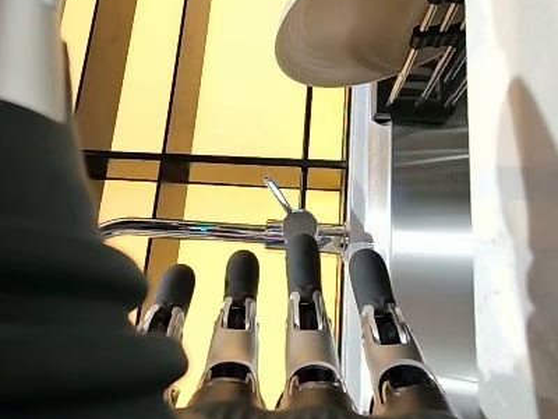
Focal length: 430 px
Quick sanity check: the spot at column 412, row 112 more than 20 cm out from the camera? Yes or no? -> yes
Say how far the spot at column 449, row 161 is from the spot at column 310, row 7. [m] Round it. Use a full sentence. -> The real-world distance between the spot at column 449, row 161 and the spot at column 310, row 7 is approximately 0.32 m.
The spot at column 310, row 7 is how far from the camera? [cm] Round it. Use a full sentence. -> Relative to the camera, the spot at column 310, row 7 sits at a depth of 32 cm.
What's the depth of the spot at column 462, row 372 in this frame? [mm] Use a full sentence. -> The spot at column 462, row 372 is at a depth of 529 mm.
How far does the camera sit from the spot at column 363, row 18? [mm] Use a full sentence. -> The spot at column 363, row 18 sits 357 mm from the camera.
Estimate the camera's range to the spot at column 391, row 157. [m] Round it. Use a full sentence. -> The estimated depth of the spot at column 391, row 157 from the camera is 0.57 m.
